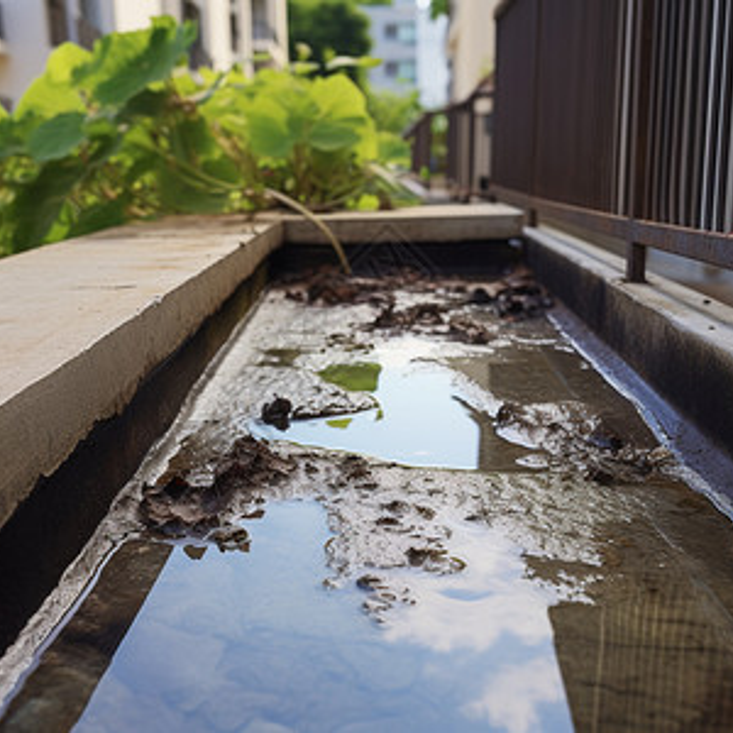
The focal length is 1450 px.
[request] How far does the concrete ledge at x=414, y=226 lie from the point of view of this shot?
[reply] ~3.496 meters.
